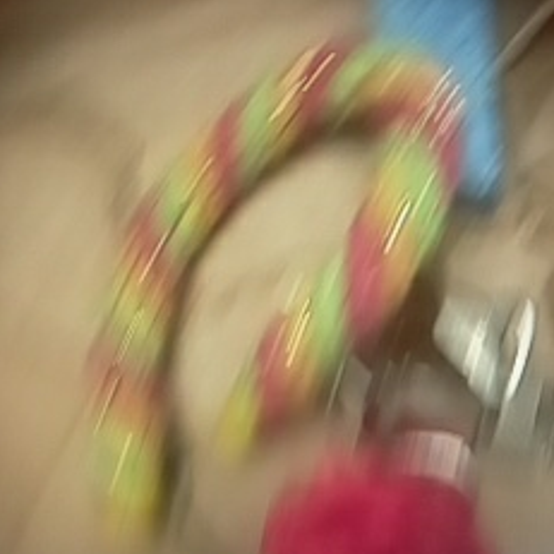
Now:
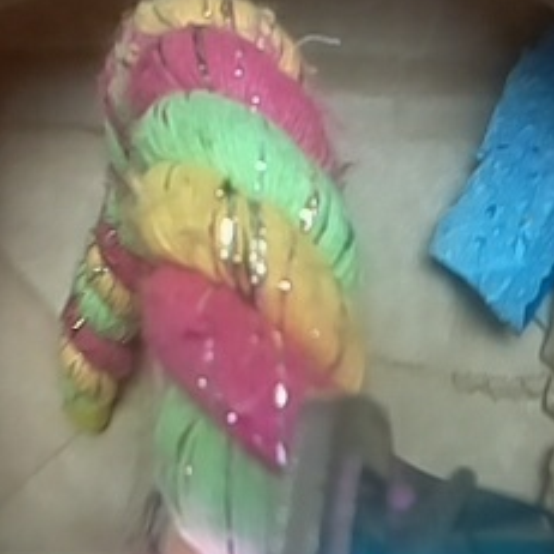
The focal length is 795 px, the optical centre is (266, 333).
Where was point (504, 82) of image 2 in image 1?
out of view
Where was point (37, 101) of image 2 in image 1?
out of view
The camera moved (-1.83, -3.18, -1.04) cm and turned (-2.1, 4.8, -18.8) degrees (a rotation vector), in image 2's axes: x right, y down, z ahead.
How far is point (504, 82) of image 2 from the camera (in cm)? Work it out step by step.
Same point in image 1: out of view, so can't triangulate
Depth ≈ 20.0 cm
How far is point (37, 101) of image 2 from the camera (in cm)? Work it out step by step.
Same point in image 1: out of view, so can't triangulate
Depth ≈ 20.7 cm
